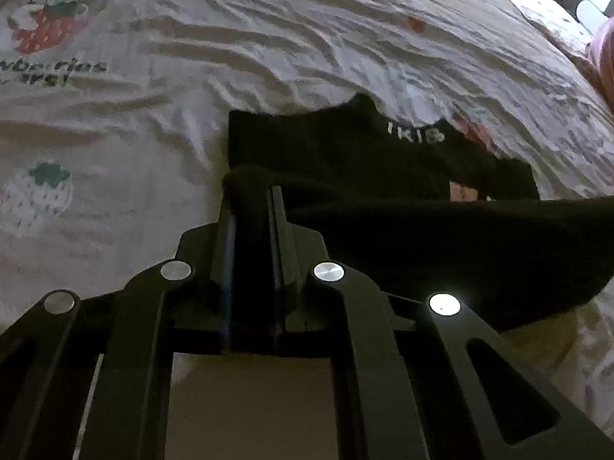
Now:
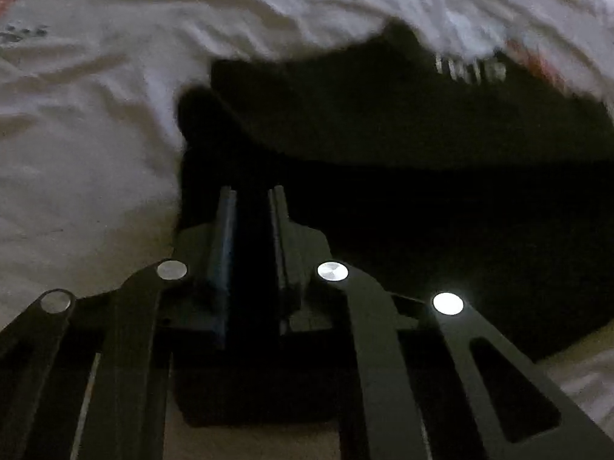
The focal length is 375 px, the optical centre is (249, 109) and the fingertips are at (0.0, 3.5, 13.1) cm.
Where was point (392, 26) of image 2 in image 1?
[358, 97]
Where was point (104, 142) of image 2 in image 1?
[156, 157]
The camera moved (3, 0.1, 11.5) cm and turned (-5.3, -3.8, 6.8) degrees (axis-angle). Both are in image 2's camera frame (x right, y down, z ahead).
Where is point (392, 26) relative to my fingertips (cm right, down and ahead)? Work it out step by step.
Match in image 1: (358, 97)
Lens distortion: too large to triangulate
Depth by eye ~ 28.6 cm
Right of the camera ~ 11.8 cm
Down from the camera ~ -6.8 cm
Offset = (right, down, depth) - fingertips = (11.8, -6.8, 28.6) - (0.0, 3.5, 13.1) = (11.8, -10.3, 15.5) cm
Between the fingers? no
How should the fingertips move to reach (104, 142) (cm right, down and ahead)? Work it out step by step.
Match in image 1: (156, 157)
Lens distortion: small
With the camera's turn undone = (156, 157) rotated by (5.3, 3.8, -6.8) degrees = (187, 131)
Shift in x = 187 - 104 = 83 px
Pixels from centre = 187 - 249 = -62 px
Depth = (focal length * move right - pixels from centre * move ahead) / shift = (375 * 3 - (-62) * 11.5) / 83 = (1125 - (-713)) / 83 = 1838 / 83 = 22.1 cm
Right of the camera ~ -9.0 cm
Down from the camera ~ 2.1 cm
Offset = (right, down, depth) - fingertips = (-9.0, 2.1, 22.1) - (0.0, 3.5, 13.1) = (-9.0, -1.4, 9.0) cm
Between the fingers? no
